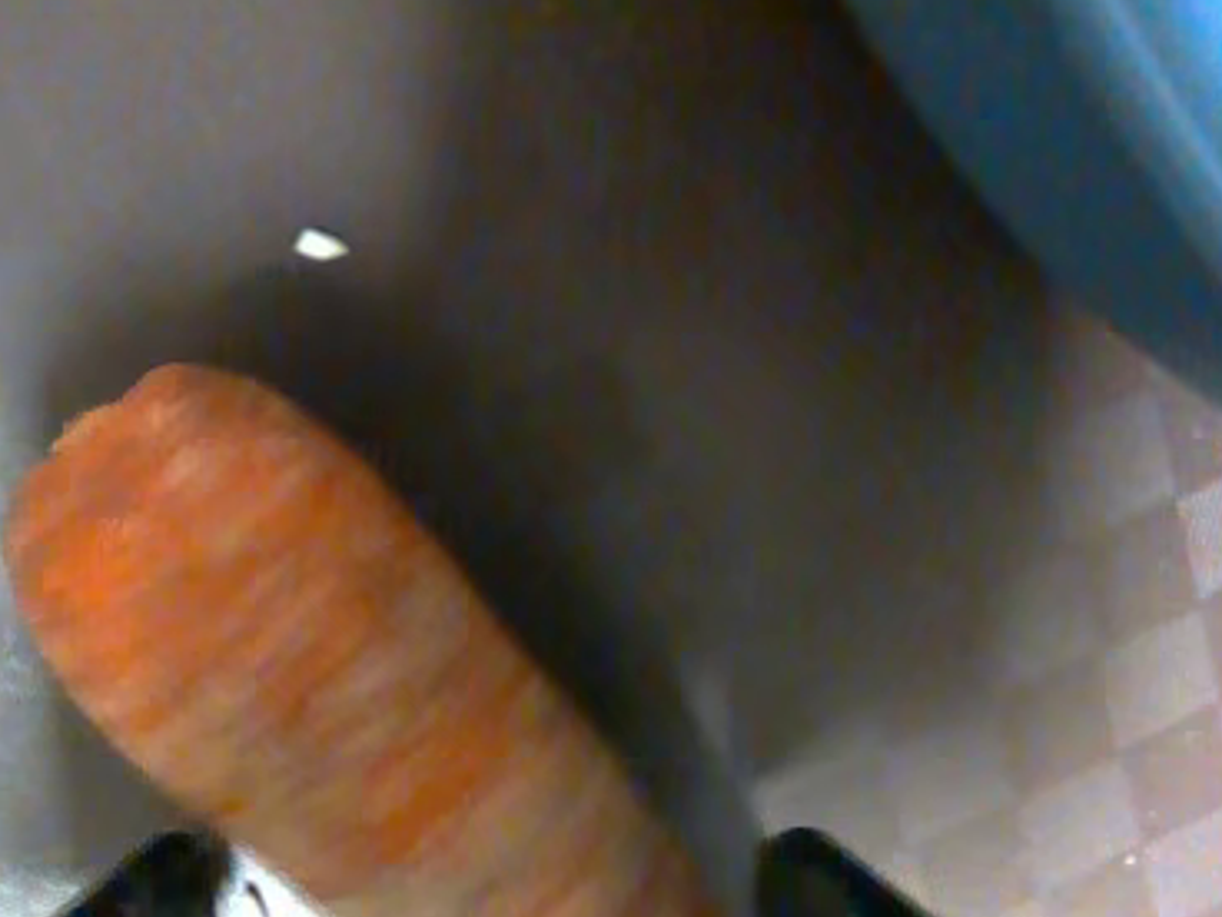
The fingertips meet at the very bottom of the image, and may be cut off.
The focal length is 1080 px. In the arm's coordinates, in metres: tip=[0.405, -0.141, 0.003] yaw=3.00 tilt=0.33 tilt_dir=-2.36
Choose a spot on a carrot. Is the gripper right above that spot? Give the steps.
Carrot: pixel (287, 659)
Going straight down, the gripper lands at: (464, 889)
Offset right in the image ≈ -0.015 m
Offset up in the image ≈ 0.027 m
Image right, in the arm's axes = (cos(yaw), sin(yaw)) = (cos(3.00), sin(3.00)) = (-0.990, 0.141)
Image up, in the arm's axes = (-sin(yaw), cos(yaw)) = (-0.141, -0.990)
Move = offset right × image right + offset up × image up = -0.015 × (-0.990, 0.141) + 0.027 × (-0.141, -0.990) = (0.011, -0.029) m
New position = tip + move = (0.405, -0.141) + (0.011, -0.029) = (0.416, -0.170) m
Length of the move = √(0.011² + (-0.029)²) = 0.031 m
Lined up (within 0.02 m)? 0.031 ≥ 0.02, so no
